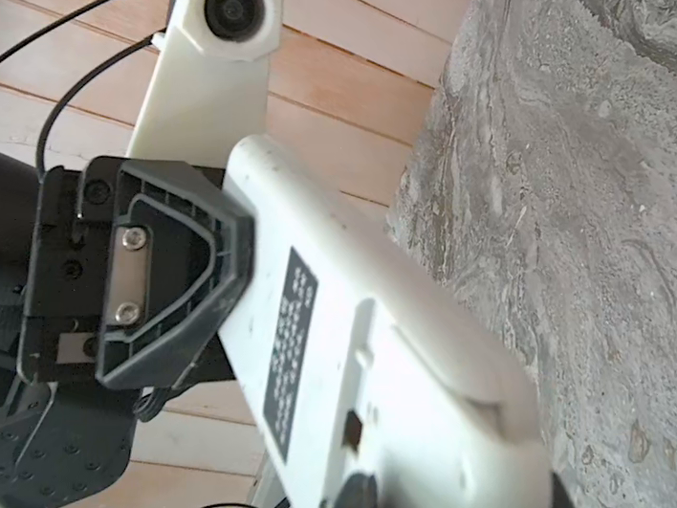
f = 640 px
Input: Estimate the distance between the camera and the spot at pixel (0, 279).
Output: Approx. 11.2 inches
Input: Report the depth value at the spot at pixel (198, 143).
Output: Approx. 9.9 inches
Input: Need the farther of the spot at pixel (113, 31) and the spot at pixel (206, 473) from the camera.
Output: The spot at pixel (206, 473)
Input: Range to the spot at pixel (314, 215)?
Output: Approx. 5.4 inches
Input: Does the spot at pixel (676, 421) appear closer to the camera than the spot at pixel (144, 452) in this picture?
Output: Yes
Input: Any idea how far the spot at pixel (0, 279) is from the spot at pixel (676, 421)?
Output: Approx. 11.0 inches
Input: how far the spot at pixel (206, 473) from the spot at pixel (314, 215)
Output: Approx. 29.7 inches
Input: what is distance between the spot at pixel (113, 31) and the spot at pixel (198, 143)
Output: Approx. 16.2 inches
